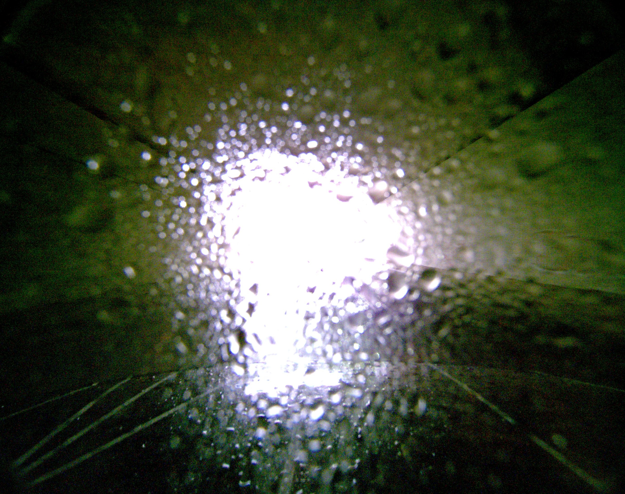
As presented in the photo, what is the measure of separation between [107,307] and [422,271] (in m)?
13.7

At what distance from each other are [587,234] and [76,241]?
14.0 meters

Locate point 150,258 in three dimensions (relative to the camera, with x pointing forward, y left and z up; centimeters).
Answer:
(874, 651, -35)

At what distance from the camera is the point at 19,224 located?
488cm

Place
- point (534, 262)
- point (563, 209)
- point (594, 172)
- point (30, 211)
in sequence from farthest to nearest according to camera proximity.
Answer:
point (534, 262), point (563, 209), point (594, 172), point (30, 211)

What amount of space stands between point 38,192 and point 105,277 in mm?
2766

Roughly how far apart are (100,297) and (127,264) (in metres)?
1.35

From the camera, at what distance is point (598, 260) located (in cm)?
575

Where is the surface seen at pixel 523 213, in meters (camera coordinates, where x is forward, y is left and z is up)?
(7.79, -7.43, 1.28)

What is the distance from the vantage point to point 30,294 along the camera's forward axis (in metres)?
5.06

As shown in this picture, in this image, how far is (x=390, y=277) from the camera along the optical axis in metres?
11.4

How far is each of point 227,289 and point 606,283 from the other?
11143mm

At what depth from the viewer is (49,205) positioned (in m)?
5.44

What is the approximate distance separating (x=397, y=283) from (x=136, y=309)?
9.23 m

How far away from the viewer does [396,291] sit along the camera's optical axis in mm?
7855

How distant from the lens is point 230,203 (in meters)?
17.1

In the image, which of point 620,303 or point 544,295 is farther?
point 544,295

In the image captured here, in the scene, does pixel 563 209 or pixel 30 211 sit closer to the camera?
pixel 30 211

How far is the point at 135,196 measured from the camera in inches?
317

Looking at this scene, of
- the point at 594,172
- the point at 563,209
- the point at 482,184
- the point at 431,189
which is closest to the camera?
the point at 594,172

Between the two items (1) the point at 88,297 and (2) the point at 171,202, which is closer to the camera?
(1) the point at 88,297

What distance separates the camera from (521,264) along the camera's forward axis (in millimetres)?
7912

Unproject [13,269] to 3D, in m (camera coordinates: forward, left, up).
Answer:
(4.76, 6.52, -0.44)
